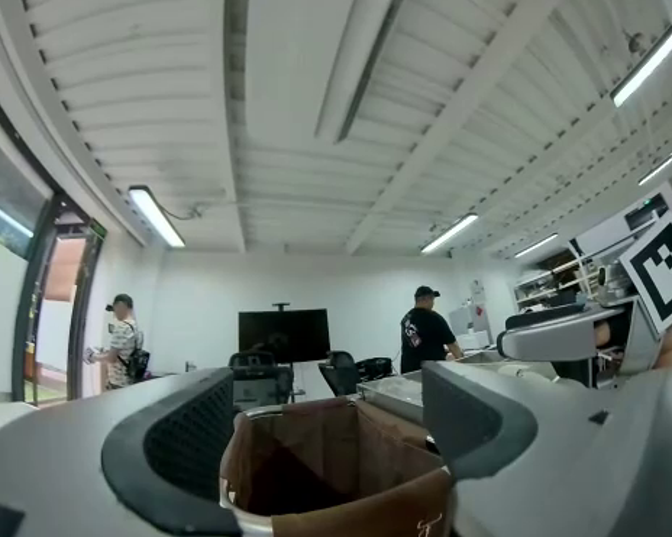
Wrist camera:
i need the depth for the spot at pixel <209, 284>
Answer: Roughly 10.1 feet.
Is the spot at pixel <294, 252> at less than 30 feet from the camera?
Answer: Yes.
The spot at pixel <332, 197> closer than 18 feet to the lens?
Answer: Yes.
